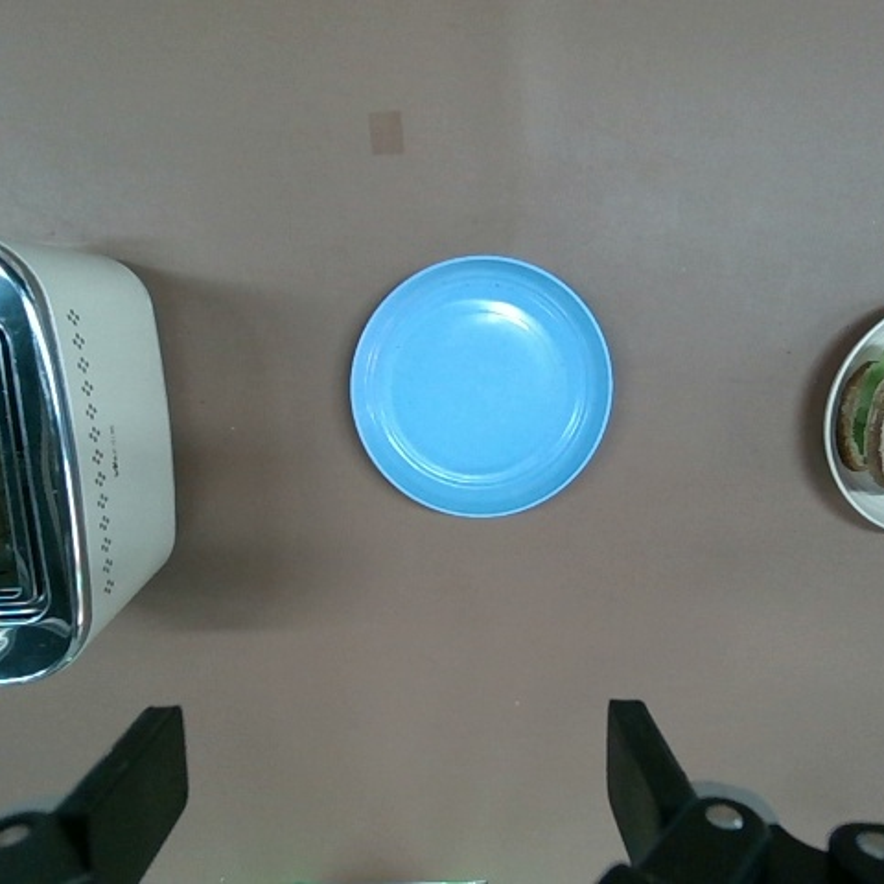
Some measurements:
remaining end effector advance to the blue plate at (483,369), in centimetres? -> 39.7 centimetres.
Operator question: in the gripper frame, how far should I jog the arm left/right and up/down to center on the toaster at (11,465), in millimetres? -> Move the gripper 221 millimetres left and 36 millimetres up.
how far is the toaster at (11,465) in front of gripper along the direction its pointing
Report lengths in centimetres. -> Around 21.5 centimetres forward.
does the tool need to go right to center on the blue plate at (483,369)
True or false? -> true
